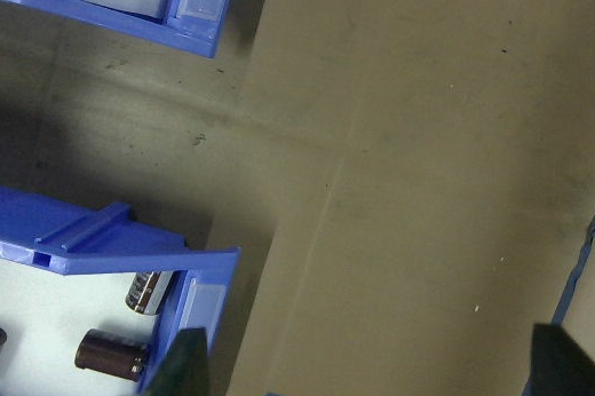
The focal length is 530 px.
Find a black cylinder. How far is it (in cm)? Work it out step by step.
Pixel: (112, 354)
Endpoints: (79, 346), (144, 362)
Span in the image = √((144 - 79)² + (362 - 346)²) = 67 px
Physical span ≈ 5.3 cm
Depth = focal length · physical span / span in the image = 530 · 5.3 / 67 = 41.9 cm
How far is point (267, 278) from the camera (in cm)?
47.0
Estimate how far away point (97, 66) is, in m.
0.444
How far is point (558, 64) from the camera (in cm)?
44.9
